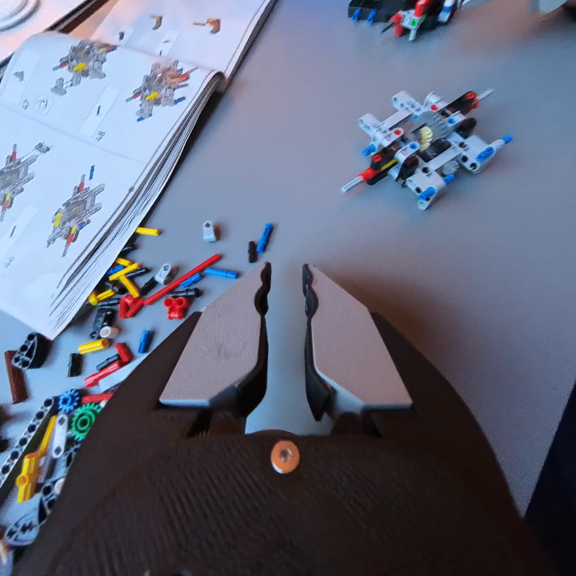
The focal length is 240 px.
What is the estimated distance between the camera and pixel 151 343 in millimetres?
169

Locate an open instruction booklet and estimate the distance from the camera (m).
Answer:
(78, 140), 0.222 m

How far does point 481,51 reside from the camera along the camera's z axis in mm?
216

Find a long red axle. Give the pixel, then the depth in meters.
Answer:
[182, 278], 0.176 meters

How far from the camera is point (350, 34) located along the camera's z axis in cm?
24.1

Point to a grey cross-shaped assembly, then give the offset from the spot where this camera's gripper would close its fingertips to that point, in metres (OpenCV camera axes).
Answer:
(427, 146), offset (0.102, -0.089, 0.025)

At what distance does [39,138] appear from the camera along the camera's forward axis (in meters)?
0.226

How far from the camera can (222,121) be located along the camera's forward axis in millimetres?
225

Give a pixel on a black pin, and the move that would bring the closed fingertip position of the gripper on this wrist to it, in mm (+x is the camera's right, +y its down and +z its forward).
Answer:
(252,251), offset (-25, -12, 24)

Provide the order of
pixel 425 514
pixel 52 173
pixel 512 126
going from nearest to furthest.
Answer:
1. pixel 425 514
2. pixel 512 126
3. pixel 52 173

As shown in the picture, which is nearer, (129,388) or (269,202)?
(129,388)

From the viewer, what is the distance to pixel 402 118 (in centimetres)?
18.1

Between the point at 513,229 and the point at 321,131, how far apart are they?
164 millimetres

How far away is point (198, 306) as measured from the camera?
6.85 inches

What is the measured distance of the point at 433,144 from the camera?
167mm

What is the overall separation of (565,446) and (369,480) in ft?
0.555

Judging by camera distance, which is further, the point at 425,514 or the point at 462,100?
the point at 462,100

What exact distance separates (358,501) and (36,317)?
0.235m

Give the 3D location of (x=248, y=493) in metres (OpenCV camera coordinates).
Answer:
(-0.007, 0.038, 0.045)

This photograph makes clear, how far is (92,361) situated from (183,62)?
0.907 ft

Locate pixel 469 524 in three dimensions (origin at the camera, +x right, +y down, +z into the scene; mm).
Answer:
(31, 40, 41)
